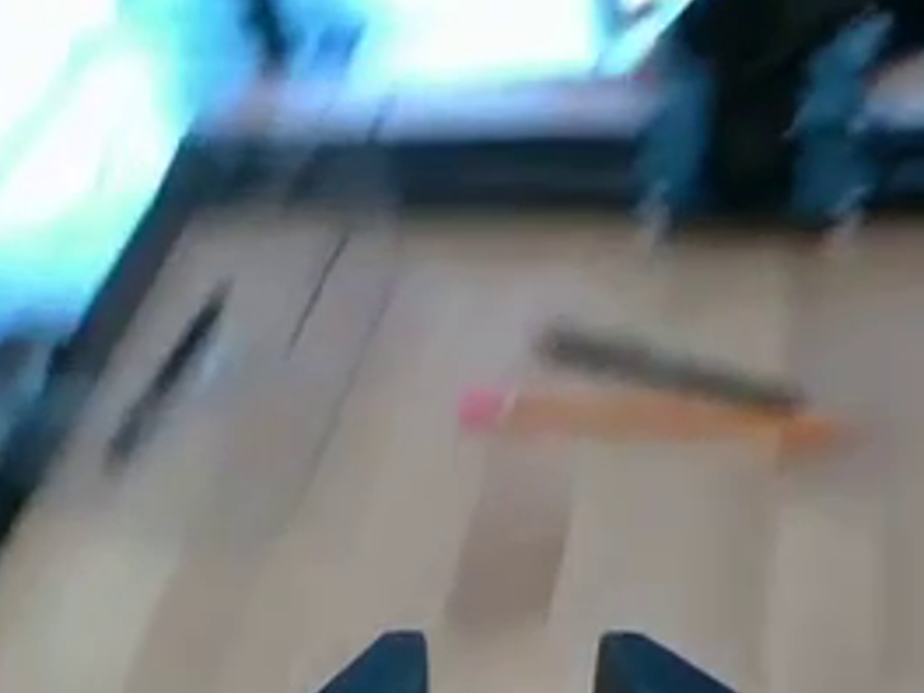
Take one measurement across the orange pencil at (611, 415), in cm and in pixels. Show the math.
True size: about 19.3 cm
Opposite edges: (460, 408), (841, 427)
Apparent size = sqrt((841 - 460)^2 + (427 - 408)^2) = 381 px
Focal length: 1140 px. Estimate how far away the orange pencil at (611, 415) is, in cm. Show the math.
Depth = focal length * true size / apparent size = 1140 * 19.3 / 381 = 57.7 cm
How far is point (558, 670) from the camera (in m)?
0.49
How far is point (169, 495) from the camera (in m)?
0.60
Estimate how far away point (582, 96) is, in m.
0.78
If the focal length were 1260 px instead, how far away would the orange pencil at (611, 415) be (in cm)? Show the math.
Depth = focal length * true size / apparent size = 1260 * 19.3 / 381 = 63.8 cm
